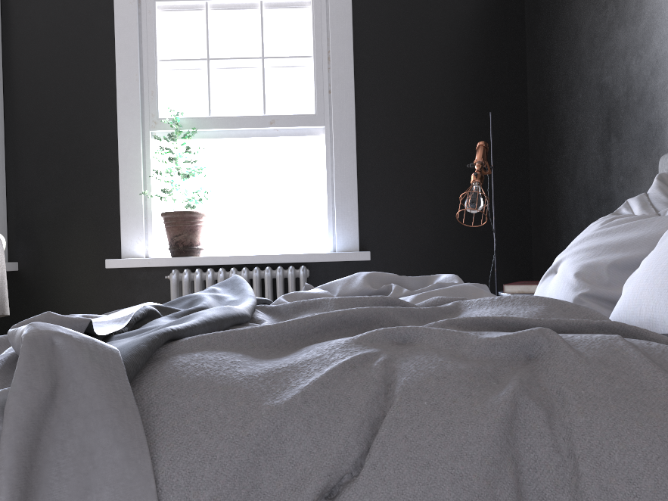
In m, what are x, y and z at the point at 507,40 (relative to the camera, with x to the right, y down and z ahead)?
(1.39, -1.68, 5.38)

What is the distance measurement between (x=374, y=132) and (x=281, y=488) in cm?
443

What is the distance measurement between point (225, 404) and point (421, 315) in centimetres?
80

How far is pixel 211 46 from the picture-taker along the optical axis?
17.3ft

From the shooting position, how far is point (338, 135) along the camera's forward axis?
205 inches

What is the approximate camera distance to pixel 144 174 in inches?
206

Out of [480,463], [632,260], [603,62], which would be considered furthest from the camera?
[603,62]

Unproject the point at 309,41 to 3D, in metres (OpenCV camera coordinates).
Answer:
(-0.20, -1.64, 5.28)

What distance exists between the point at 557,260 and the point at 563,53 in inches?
97.3

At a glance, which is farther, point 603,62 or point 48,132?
point 48,132

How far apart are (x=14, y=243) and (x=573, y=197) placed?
4.21m

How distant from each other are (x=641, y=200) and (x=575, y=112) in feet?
5.84

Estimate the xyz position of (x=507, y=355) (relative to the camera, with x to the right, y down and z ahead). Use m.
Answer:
(0.37, 0.22, 1.42)

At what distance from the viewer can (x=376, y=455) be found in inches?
46.7

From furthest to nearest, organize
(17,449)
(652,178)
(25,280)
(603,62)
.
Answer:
1. (25,280)
2. (603,62)
3. (652,178)
4. (17,449)

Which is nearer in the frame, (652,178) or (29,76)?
(652,178)

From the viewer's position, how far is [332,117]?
522 cm

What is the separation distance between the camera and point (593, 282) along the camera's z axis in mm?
2344

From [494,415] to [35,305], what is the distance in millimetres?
4874

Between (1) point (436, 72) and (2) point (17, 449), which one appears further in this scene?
(1) point (436, 72)

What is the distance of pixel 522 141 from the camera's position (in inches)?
212

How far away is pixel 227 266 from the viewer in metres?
5.33

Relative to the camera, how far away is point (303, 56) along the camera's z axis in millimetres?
5272
